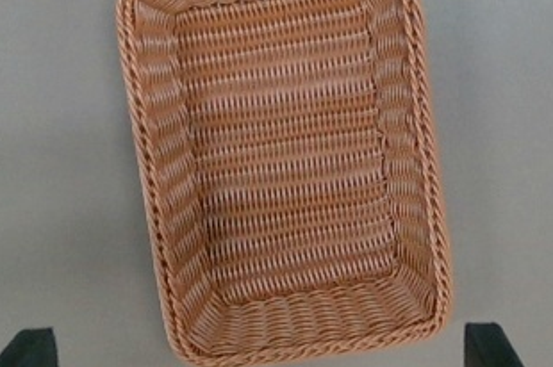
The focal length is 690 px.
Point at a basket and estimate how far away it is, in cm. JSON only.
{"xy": [277, 84], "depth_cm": 61.5}
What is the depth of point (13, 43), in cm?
61.4
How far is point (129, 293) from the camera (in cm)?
64.0
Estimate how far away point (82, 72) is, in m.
0.617
